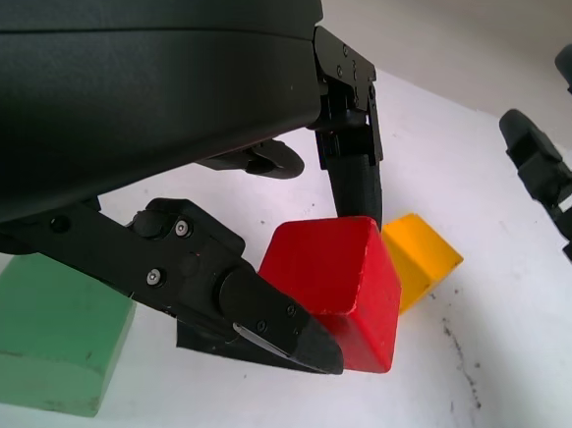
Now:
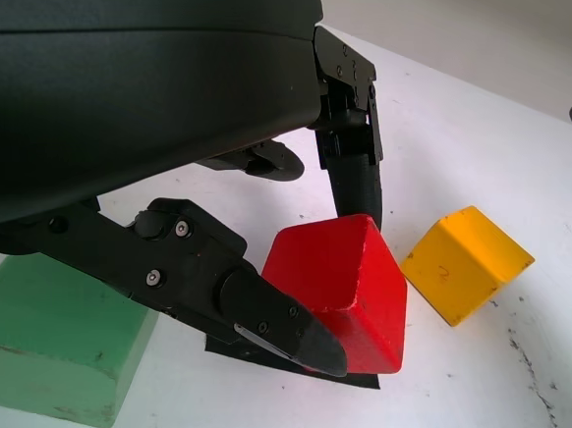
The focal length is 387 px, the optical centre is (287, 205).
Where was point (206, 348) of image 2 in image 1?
[178, 344]
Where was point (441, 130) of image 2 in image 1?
[394, 134]
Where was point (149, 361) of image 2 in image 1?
[127, 358]
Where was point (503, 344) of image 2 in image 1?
[438, 331]
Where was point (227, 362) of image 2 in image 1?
[196, 356]
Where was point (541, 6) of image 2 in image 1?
[485, 20]
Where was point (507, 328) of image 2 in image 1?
[442, 317]
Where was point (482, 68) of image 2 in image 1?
[434, 74]
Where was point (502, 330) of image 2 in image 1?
[438, 319]
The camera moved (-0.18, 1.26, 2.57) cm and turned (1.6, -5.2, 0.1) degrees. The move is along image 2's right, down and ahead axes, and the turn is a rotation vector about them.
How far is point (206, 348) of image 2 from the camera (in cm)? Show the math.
In image 1: (178, 344)
Lens distortion: small
With the camera's turn undone = (178, 344) rotated by (-1.6, 5.2, -0.1) degrees = (214, 353)
Disparity in x = 214 − 206 = 8 px, too small to triangulate
Estimated depth ≈ 17.4 cm
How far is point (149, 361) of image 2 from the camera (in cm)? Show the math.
In image 1: (127, 358)
Lens distortion: small
With the camera's turn undone = (127, 358) rotated by (-1.6, 5.2, -0.1) degrees = (165, 366)
Disparity in x = 165 − 149 = 16 px
Pixels from centre = 165 − 287 = -122 px
Depth = (focal length × move right − pixels from centre × move ahead) ÷ disparity = (387 × (-0.18) − (-122) × 2.57) ÷ 16 = (-69.66 − (-313.54)) ÷ 16 = 243.88 ÷ 16 = 15.2 cm
